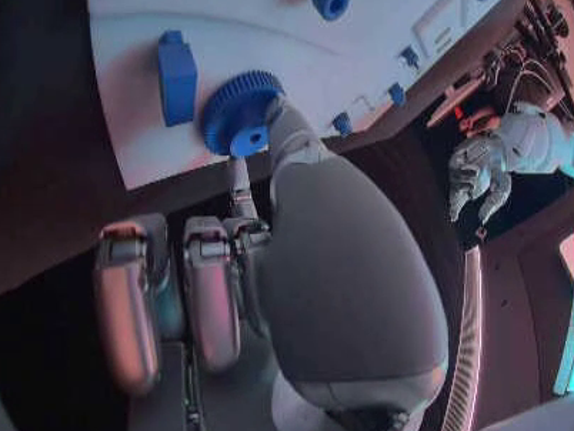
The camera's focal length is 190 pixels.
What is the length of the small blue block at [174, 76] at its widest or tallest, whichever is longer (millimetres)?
31 mm
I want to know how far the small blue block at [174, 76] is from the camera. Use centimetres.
5.1 cm
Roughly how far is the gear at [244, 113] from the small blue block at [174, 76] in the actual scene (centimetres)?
5.9 cm
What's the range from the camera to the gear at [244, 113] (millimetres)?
109 mm
